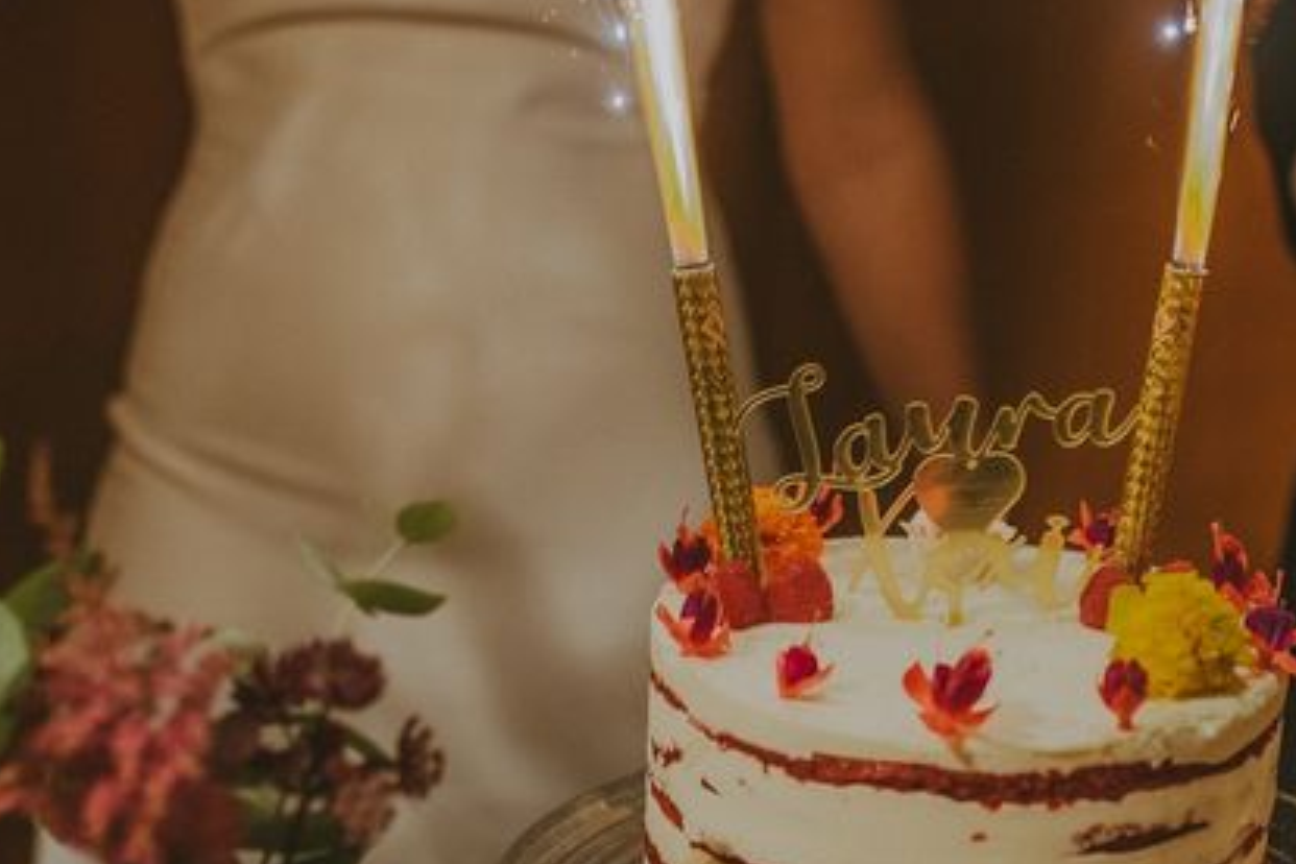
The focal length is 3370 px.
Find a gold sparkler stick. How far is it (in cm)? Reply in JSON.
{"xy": [1159, 414], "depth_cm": 106.7}
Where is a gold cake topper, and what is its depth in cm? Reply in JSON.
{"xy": [940, 486], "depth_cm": 105.9}
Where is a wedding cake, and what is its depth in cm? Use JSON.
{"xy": [959, 790], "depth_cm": 97.7}
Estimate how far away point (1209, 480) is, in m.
1.57
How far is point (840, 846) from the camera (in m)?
0.99
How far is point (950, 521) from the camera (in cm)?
106.8
